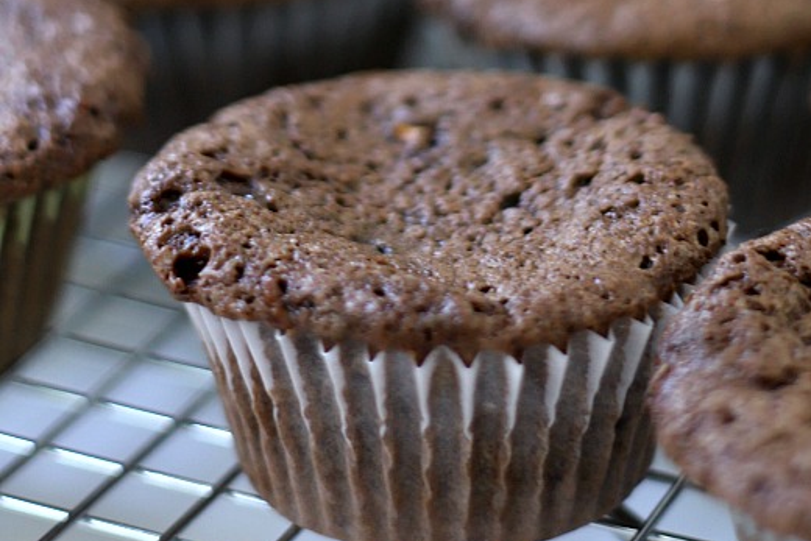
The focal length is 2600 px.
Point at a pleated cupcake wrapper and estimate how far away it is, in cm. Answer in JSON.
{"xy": [437, 432], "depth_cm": 31.7}
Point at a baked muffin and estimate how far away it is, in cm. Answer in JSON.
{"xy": [431, 297], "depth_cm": 30.7}
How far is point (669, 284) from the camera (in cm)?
31.3
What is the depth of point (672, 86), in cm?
37.8
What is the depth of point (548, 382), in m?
0.311
